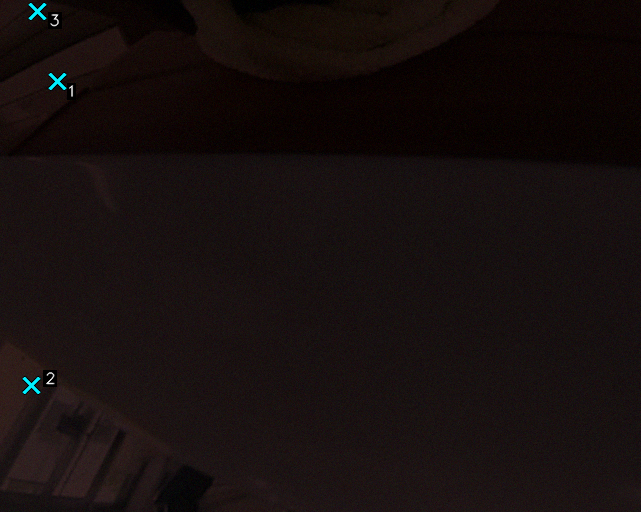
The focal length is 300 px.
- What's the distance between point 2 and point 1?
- 308.7 centimeters.
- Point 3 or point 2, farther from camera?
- Point 2.
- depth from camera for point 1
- 56.5 centimeters.
